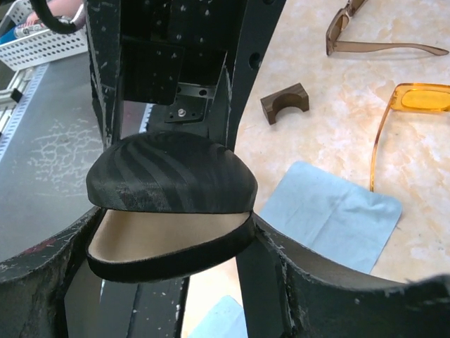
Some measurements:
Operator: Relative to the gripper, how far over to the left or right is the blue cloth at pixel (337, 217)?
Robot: 18.7 centimetres to the right
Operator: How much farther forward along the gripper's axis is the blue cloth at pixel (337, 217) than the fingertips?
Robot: 10.6 centimetres
